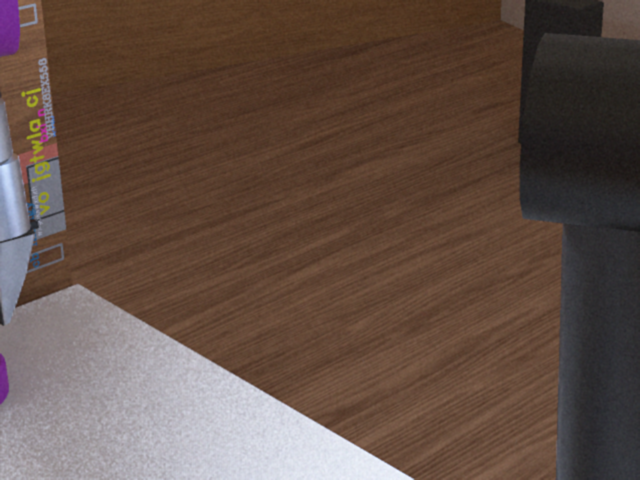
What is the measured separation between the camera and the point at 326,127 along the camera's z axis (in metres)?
3.889

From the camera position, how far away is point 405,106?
4.040 meters

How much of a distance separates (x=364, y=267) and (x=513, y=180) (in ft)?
2.106

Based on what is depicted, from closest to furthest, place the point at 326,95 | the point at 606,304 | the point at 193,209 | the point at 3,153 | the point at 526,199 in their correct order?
1. the point at 526,199
2. the point at 606,304
3. the point at 3,153
4. the point at 193,209
5. the point at 326,95

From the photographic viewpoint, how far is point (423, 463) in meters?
2.361

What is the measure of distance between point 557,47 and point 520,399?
1976 mm

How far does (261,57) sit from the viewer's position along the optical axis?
4479 mm

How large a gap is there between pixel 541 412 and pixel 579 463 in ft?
5.827

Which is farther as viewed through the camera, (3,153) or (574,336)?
(3,153)

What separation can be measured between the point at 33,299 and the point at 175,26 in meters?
2.881

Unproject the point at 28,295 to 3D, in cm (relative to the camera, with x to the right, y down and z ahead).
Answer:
(-33.1, 6.3, 151.4)

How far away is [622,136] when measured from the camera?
0.603 m

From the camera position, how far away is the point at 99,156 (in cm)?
371.4

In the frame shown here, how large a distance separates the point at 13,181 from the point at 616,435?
431mm

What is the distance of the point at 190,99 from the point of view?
4132 millimetres

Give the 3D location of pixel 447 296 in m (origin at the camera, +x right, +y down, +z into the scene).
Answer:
(0.280, 0.124, 2.928)

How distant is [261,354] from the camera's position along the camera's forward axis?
271.5 centimetres

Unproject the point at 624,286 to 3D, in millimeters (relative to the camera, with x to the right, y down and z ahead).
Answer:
(151, 23, 661)

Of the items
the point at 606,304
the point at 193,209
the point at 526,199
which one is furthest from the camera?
the point at 193,209

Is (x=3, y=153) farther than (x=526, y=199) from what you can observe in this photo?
Yes

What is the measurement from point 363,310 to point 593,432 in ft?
7.031

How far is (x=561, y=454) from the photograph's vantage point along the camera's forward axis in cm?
77.5

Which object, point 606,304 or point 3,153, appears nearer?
point 606,304
